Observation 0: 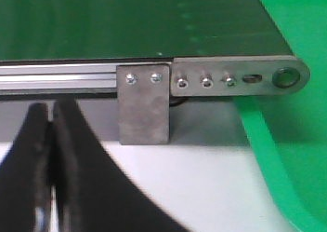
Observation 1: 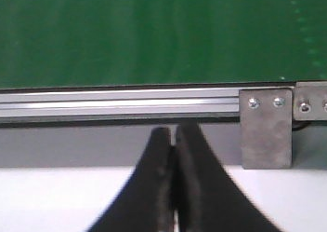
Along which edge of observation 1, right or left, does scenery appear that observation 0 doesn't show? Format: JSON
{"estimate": "left"}
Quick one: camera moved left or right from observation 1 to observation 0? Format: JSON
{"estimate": "right"}
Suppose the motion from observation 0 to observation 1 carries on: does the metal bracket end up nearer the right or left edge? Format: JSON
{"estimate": "right"}
